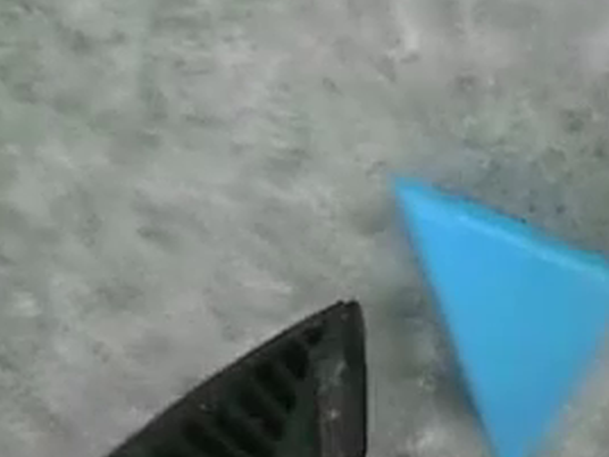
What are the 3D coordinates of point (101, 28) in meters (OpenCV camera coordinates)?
(-0.023, -0.023, 0.121)

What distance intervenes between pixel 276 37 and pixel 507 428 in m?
0.065

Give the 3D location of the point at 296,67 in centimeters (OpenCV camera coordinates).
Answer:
(-0.1, -2.0, 12.6)

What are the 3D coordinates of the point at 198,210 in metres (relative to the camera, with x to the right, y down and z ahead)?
(-0.014, -0.002, 0.135)

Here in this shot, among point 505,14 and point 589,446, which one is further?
point 589,446

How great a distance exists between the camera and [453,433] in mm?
163

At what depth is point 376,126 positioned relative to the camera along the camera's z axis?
131mm

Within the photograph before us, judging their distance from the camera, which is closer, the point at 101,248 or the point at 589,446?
the point at 101,248

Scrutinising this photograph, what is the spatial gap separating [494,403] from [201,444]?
5.3 centimetres

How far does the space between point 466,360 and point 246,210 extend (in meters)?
0.036

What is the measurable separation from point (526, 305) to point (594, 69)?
1.28 inches

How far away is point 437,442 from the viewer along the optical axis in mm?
164

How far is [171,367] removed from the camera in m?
0.149

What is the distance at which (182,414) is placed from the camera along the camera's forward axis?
10.8cm

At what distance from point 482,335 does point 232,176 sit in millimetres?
40

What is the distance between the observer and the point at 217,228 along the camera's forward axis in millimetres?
137

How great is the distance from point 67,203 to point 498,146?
0.056 metres

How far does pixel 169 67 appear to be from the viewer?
12.4 centimetres

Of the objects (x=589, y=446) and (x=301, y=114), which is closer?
(x=301, y=114)

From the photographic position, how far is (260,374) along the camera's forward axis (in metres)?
0.116

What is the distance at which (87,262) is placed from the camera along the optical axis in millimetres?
138
